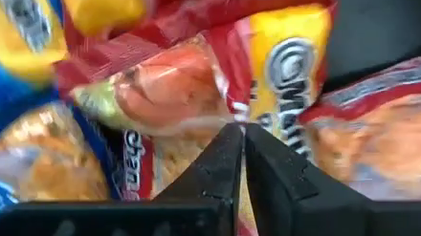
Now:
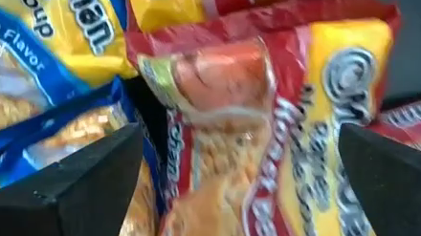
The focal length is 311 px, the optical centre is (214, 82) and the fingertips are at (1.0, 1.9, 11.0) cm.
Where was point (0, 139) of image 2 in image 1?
out of view
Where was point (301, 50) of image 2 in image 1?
[244, 44]
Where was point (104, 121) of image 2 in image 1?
[49, 121]
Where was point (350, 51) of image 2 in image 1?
[290, 42]
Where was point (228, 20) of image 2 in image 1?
[164, 23]
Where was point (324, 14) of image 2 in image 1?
[264, 3]
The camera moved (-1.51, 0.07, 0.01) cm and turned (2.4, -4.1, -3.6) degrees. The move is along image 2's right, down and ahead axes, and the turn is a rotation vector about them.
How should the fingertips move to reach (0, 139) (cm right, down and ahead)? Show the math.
In image 1: out of view, so can't triangulate
Depth by eye ≈ 16.5 cm
Right of the camera ≈ -11.5 cm
Down from the camera ≈ 3.1 cm
Offset = (right, down, depth) − fingertips = (-11.5, 3.1, 16.5) − (1.0, 1.9, 11.0) = (-12.5, 1.2, 5.5) cm
Between the fingers? no
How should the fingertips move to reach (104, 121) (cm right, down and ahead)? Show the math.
In image 1: (49, 121)
Lens distortion: small
Without the rotation = (49, 121) rotated by (-2.4, 4.1, 3.6) degrees = (73, 123)
Shift in x = 73 − 104 = -31 px
Pixels from centre = 73 − 214 = -141 px
Depth = (focal length × move right − pixels from centre × move ahead) / shift = (311 × (-1.51) − (-141) × 0.01) / (-31) = (-469.61 − (-1.41)) / (-31) = -468.2 / (-31) = 15.1 cm
Right of the camera = (x − centre x) × depth / focal length = (104 − 214) × 15.1 / 311 = -5.3 cm
Down from the camera = (y − centre y) × depth / focal length = (121 − 82) × 15.1 / 311 = 1.9 cm
Offset = (right, down, depth) − fingertips = (-5.3, 1.9, 15.1) − (1.0, 1.9, 11.0) = (-6.3, 0.0, 4.1) cm
Between the fingers? no
